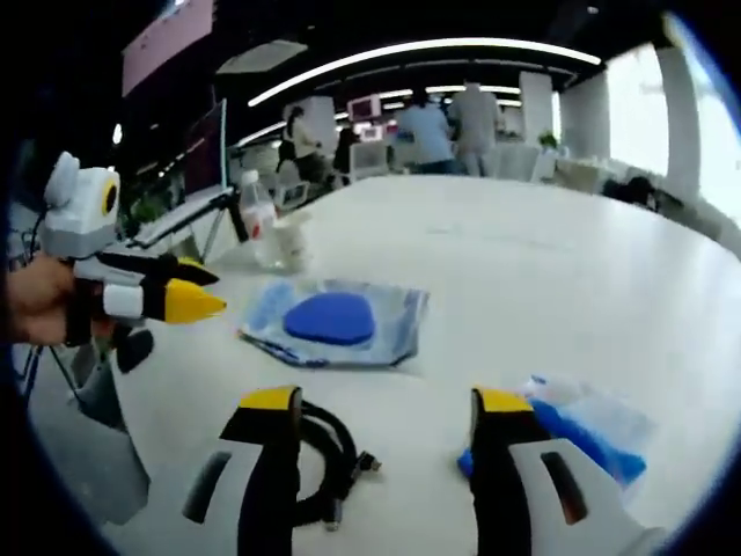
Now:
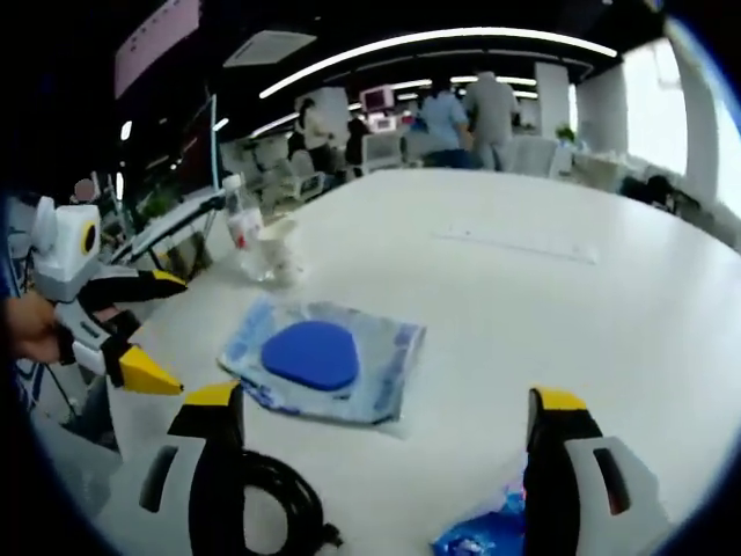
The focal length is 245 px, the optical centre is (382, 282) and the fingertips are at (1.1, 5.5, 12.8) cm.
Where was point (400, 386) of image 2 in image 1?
[414, 331]
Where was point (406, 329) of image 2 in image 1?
[413, 294]
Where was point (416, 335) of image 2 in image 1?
[422, 296]
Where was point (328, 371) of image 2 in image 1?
[347, 328]
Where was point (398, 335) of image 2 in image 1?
[406, 298]
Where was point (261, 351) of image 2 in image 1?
[283, 321]
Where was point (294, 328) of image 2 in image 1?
[312, 300]
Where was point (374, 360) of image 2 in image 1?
[388, 317]
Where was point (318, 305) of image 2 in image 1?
[334, 280]
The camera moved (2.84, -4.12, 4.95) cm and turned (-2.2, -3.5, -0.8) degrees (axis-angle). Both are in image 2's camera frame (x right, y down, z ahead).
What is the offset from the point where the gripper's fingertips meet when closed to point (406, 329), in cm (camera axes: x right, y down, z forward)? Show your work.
Same point in image 1: (413, 294)
Lens distortion: small
Without the rotation = (413, 294) rotated by (2.2, 3.5, 0.8) degrees = (428, 285)
Shift in y = 285 − 329 = -44 px
Pixels from centre = 285 − 282 = 3 px
Depth = (focal length × move down − pixels from centre × move ahead) ÷ shift = (245 × (-4.12) − 3 × 4.95) ÷ (-44) = (-1009.4 − 14.85) ÷ (-44) = -1024.25 ÷ (-44) = 23.3 cm
Right of the camera = (x − centre x) × depth ÷ focal length = (406 − 382) × 23.3 ÷ 245 = 2.3 cm
Down from the camera = (y − centre y) × depth ÷ focal length = (329 − 282) × 23.3 ÷ 245 = 4.5 cm
From the fingertips = (right, down, depth) − fingertips = (2.3, 4.5, 23.3) − (1.1, 5.5, 12.8) = (1.2, -1.0, 10.5) cm
Would closing now pinch that exact spot? no
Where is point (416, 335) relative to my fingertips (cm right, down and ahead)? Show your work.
Same point in image 1: (422, 296)
Lens distortion: small
Without the rotation = (422, 296) rotated by (2.2, 3.5, 0.8) degrees = (437, 287)
Shift in y = 287 − 335 = -48 px
Pixels from centre = 287 − 282 = 5 px
Depth = (focal length × move down − pixels from centre × move ahead) ÷ shift = (245 × (-4.12) − 5 × 4.95) ÷ (-48) = (-1009.4 − 24.75) ÷ (-48) = -1034.15 ÷ (-48) = 21.5 cm
Right of the camera ≈ 3.1 cm
Down from the camera ≈ 4.8 cm
From the fingertips = (right, down, depth) − fingertips = (3.1, 4.8, 21.5) − (1.1, 5.5, 12.8) = (2.0, -0.7, 8.7) cm
Would closing now pinch that exact spot? no
